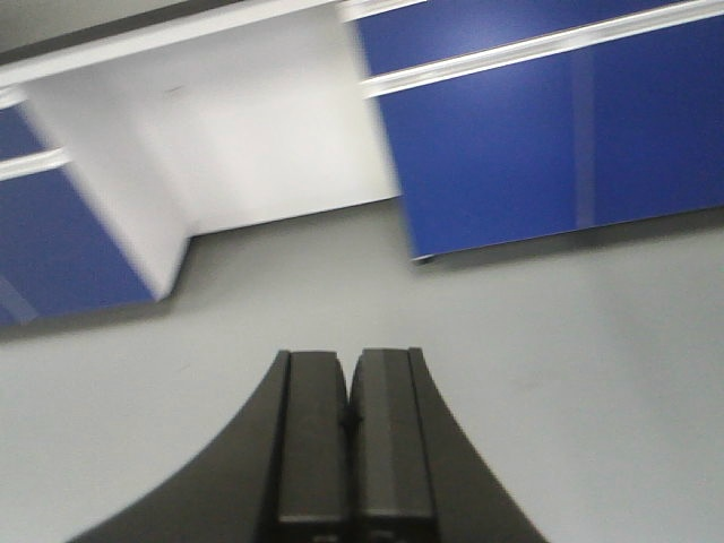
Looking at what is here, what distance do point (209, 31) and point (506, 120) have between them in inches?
22.39

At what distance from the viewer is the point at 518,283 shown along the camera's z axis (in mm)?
1229

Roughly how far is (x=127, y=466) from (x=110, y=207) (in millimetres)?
557

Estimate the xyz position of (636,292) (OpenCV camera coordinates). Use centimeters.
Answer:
(57.9, 9.2, 113.4)

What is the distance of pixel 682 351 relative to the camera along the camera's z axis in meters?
1.014

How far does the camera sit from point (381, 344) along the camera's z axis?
124.9 centimetres

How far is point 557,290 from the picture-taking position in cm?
118.3

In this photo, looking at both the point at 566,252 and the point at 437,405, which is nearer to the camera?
the point at 437,405

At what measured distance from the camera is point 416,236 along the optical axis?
4.186 feet

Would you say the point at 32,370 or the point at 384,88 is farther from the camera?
the point at 32,370

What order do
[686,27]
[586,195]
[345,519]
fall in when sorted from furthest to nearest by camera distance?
[586,195], [686,27], [345,519]

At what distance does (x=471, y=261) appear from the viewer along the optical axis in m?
1.318

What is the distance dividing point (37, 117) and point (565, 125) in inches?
40.00

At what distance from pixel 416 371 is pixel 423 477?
0.032m

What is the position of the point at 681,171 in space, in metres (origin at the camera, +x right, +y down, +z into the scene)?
(0.670, -0.152, 1.134)

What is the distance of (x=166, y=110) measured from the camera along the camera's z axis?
4.664 ft

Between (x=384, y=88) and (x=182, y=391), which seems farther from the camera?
(x=182, y=391)

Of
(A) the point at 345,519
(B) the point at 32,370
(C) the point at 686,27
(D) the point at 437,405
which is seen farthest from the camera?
(B) the point at 32,370

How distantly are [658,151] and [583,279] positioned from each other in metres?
0.295

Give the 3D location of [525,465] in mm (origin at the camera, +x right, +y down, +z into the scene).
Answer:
(290, 360, 924)

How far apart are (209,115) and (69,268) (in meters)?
0.503

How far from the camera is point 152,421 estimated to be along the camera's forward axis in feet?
3.890

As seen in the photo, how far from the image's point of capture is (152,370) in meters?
1.311
